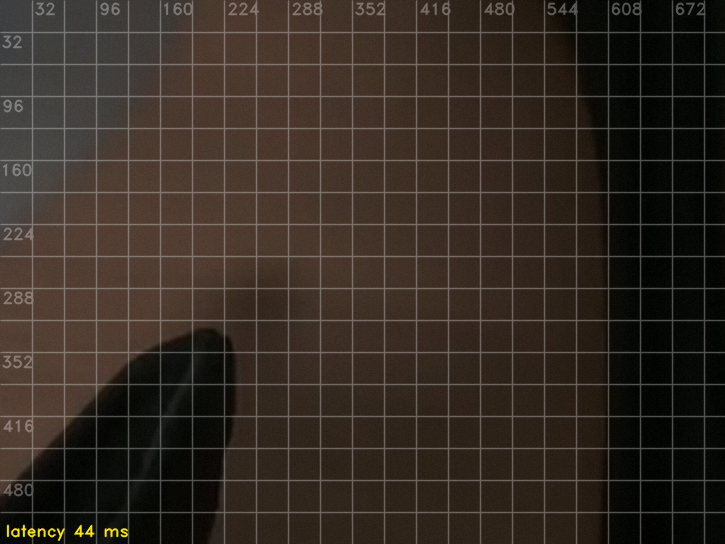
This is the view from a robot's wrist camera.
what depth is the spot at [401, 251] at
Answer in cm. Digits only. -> 14.9
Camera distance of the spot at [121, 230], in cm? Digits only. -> 15.3
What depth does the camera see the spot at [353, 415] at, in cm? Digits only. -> 13.9
